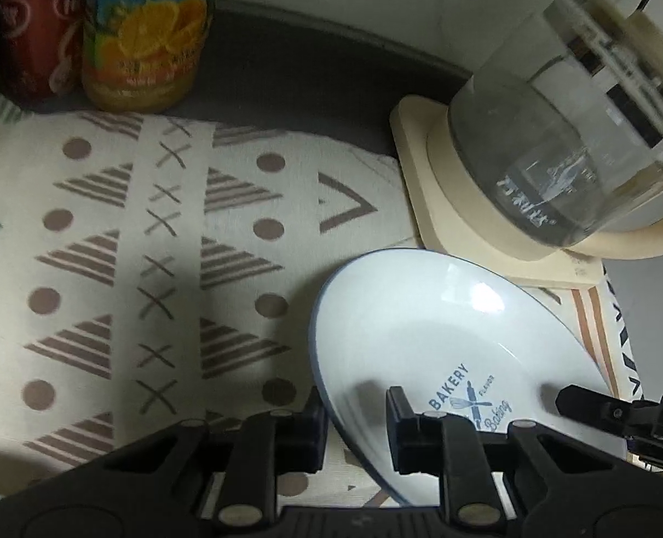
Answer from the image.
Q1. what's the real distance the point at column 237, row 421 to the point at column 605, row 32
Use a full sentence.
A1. The distance separating the point at column 237, row 421 and the point at column 605, row 32 is roughly 26.8 centimeters.

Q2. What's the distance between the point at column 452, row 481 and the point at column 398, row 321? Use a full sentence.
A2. The estimated distance from the point at column 398, row 321 to the point at column 452, row 481 is 12.6 centimeters.

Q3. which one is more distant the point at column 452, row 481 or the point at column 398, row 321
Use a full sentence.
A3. Of the point at column 452, row 481 and the point at column 398, row 321, the camera is farther from the point at column 398, row 321.

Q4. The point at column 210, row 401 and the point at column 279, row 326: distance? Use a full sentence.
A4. The vector from the point at column 210, row 401 to the point at column 279, row 326 has a length of 5.3 centimeters.

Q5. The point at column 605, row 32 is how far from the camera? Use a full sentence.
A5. The camera sees the point at column 605, row 32 at a depth of 14.5 centimeters.

